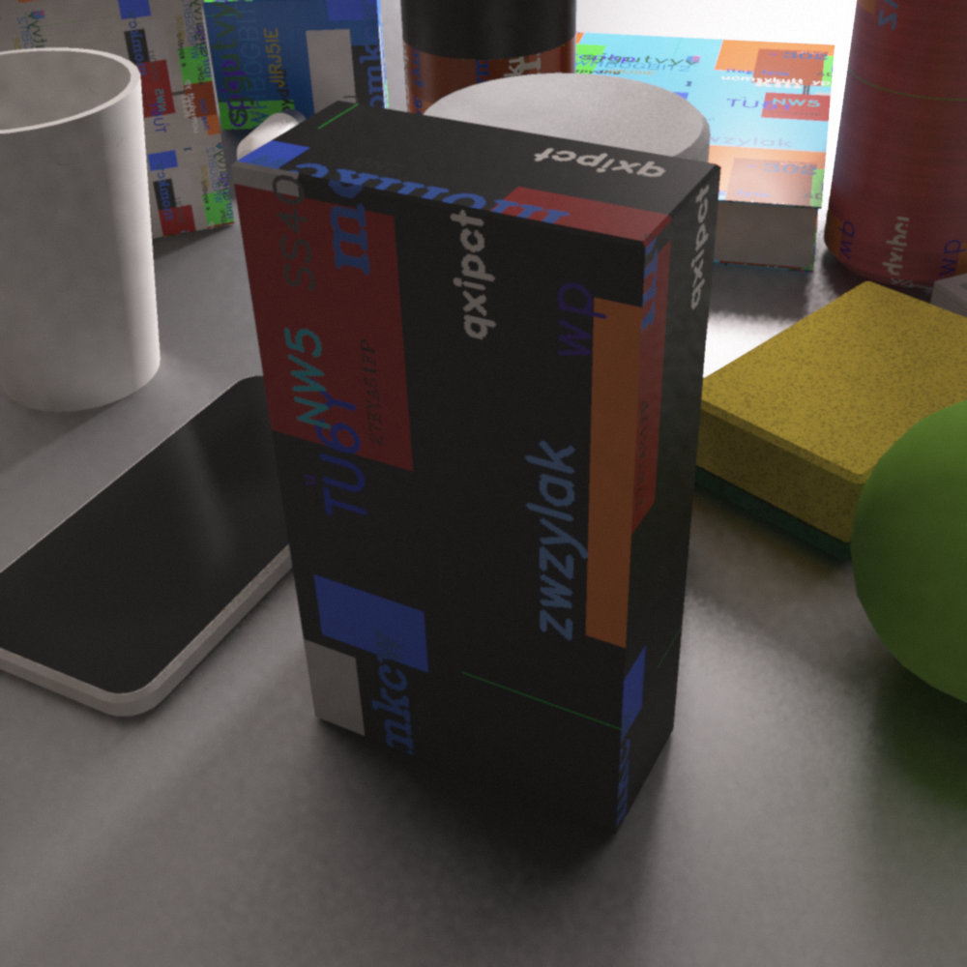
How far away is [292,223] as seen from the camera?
253 mm

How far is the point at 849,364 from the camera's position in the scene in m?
0.421

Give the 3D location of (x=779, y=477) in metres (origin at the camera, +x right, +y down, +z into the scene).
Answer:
(0.090, -0.002, 0.394)

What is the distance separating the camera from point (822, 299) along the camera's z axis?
52.2 centimetres

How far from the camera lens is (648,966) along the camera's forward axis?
0.926 feet

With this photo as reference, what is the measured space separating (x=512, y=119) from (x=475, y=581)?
0.121 meters

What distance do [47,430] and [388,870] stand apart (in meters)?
0.233

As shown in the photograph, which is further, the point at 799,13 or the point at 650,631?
the point at 799,13

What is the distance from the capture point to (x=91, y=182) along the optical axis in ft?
1.378

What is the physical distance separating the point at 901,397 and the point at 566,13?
0.548 ft

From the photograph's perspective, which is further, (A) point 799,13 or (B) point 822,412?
(A) point 799,13

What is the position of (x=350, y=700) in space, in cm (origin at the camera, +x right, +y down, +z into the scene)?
(-3.4, 5.6, 33.2)

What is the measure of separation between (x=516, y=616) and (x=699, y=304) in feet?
0.260

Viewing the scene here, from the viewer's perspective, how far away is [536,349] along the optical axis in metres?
0.241

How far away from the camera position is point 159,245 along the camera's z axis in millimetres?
580

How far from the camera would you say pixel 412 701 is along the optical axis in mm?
320
